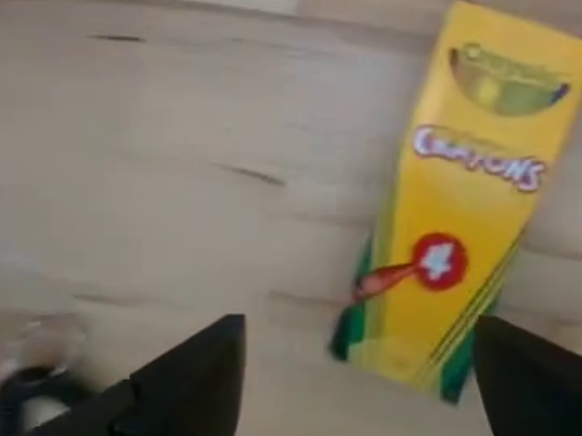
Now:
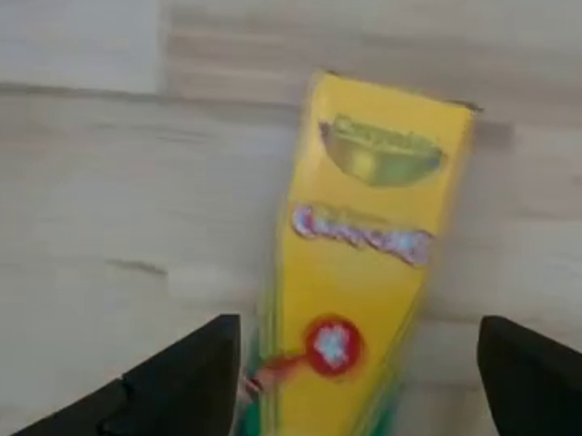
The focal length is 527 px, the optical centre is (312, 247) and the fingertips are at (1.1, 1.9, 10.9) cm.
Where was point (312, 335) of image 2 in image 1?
[421, 250]
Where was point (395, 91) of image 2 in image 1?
[527, 22]
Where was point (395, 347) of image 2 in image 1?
[500, 268]
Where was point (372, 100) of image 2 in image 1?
[504, 30]
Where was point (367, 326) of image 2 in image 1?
[474, 246]
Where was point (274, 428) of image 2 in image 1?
[375, 333]
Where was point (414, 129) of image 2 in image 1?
[542, 61]
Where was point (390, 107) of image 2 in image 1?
[521, 38]
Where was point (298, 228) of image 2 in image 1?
[418, 149]
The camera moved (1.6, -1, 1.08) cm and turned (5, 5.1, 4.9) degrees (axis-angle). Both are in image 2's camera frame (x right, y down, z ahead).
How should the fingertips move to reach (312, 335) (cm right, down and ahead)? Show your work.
Same point in image 1: (421, 250)
Lens distortion: small
Without the rotation = (421, 250) rotated by (-5, -5.1, -4.9) degrees = (375, 288)
Parallax in x = 375 - 312 = 63 px
Pixels from centre = 375 - 312 = 63 px
Depth = (focal length · move right - pixels from centre · move ahead) / parallax = (527 · 1.6 - 63 · 1.08) / 63 = (843.2 - 68.04) / 63 = 775.16 / 63 = 12.3 cm
Right of the camera = (x - centre x) · depth / focal length = (312 - 312) · 12.3 / 527 = 0.0 cm
Down from the camera = (y - centre y) · depth / focal length = (335 - 247) · 12.3 / 527 = 2.1 cm
Offset = (right, down, depth) - fingertips = (0.0, 2.1, 12.3) - (1.1, 1.9, 10.9) = (-1.1, 0.2, 1.4) cm
Between the fingers? maybe
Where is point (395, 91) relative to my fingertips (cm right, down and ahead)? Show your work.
Same point in image 1: (527, 22)
Lens distortion: small
Without the rotation = (527, 22) rotated by (-5, -5.1, -4.9) degrees = (451, 66)
Parallax in x = 451 - 395 = 56 px
Pixels from centre = 451 - 312 = 139 px
Depth = (focal length · move right - pixels from centre · move ahead) / parallax = (527 · 1.6 - 139 · 1.08) / 56 = (843.2 - 150.12) / 56 = 693.08 / 56 = 12.4 cm
Right of the camera = (x - centre x) · depth / focal length = (395 - 312) · 12.4 / 527 = 2.0 cm
Down from the camera = (y - centre y) · depth / focal length = (91 - 247) · 12.4 / 527 = -3.7 cm
Offset = (right, down, depth) - fingertips = (2.0, -3.7, 12.4) - (1.1, 1.9, 10.9) = (0.9, -5.6, 1.5) cm
Between the fingers? no
